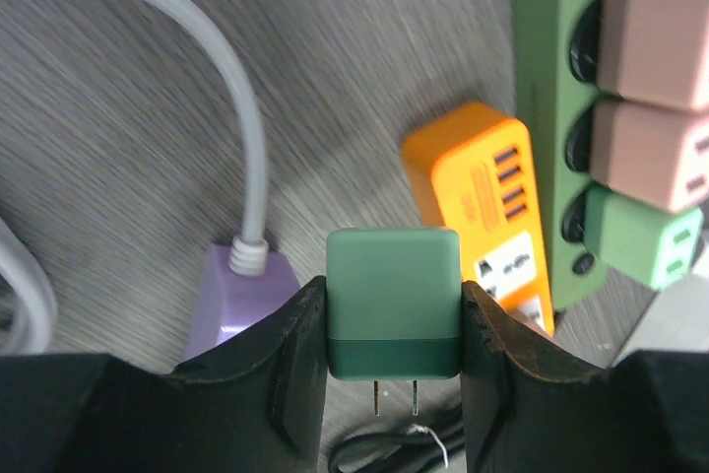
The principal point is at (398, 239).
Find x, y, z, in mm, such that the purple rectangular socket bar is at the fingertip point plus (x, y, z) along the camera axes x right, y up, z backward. (-52, -3, 4)
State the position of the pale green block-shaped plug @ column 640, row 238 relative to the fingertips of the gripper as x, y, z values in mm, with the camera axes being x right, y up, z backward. (116, 18, -48)
